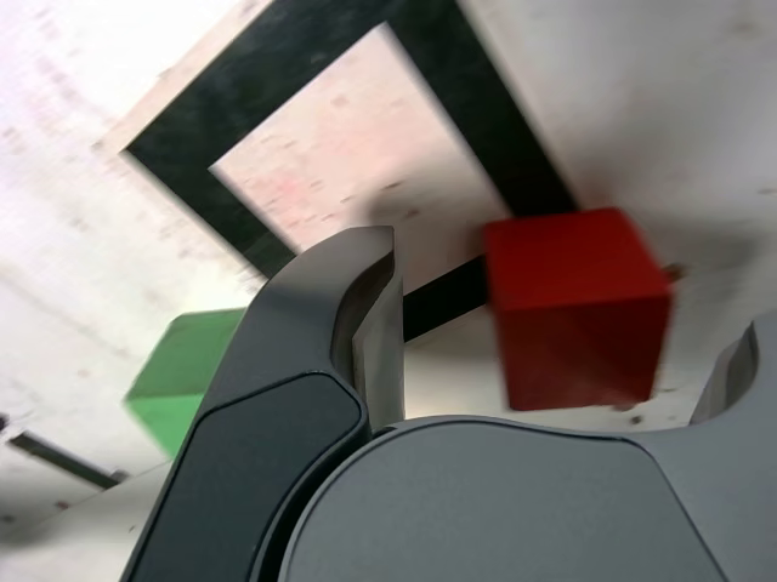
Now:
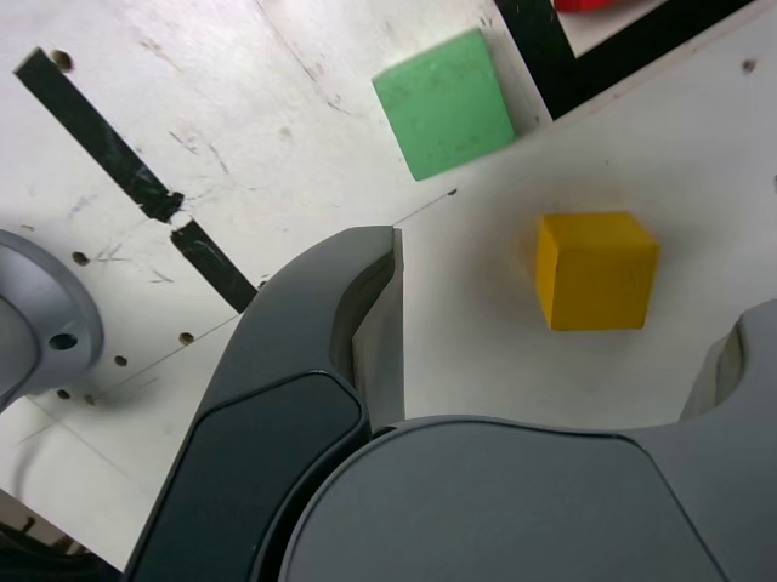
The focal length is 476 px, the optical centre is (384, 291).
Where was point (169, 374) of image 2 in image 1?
[59, 525]
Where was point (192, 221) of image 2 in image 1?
[24, 432]
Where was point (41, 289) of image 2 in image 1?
out of view
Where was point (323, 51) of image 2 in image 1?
[91, 314]
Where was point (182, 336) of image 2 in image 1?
[58, 503]
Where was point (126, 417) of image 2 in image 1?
[34, 550]
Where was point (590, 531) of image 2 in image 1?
on the gripper
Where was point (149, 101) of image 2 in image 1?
out of view
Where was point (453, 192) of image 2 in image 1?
hidden
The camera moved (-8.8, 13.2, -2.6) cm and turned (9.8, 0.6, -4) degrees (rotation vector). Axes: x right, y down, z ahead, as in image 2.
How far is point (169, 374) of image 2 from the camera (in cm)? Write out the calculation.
Match in image 1: (59, 525)
Lens distortion: small
Without the rotation = (59, 525) rotated by (-9.8, -0.6, 4) degrees = (-3, 611)
Disparity in y = 611 − 374 = 237 px
Pixels from centre = 611 − 291 = 320 px
Depth = (focal length × move down − pixels from centre × move ahead) ÷ disparity = (476 × 13.2 − 320 × (-2.6)) ÷ 237 = (6283.2 − (-832)) ÷ 237 = 7115.2 ÷ 237 = 30.0 cm
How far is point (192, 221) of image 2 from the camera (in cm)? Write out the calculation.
Match in image 1: (24, 432)
Lens distortion: small
Without the rotation = (24, 432) rotated by (-9.8, -0.6, 4) degrees = (-20, 499)
Disparity in y = 499 − 221 = 278 px
Pixels from centre = 499 − 291 = 208 px
Depth = (focal length × move down − pixels from centre × move ahead) ÷ disparity = (476 × 13.2 − 208 × (-2.6)) ÷ 278 = (6283.2 − (-540.8)) ÷ 278 = 6824 ÷ 278 = 24.5 cm
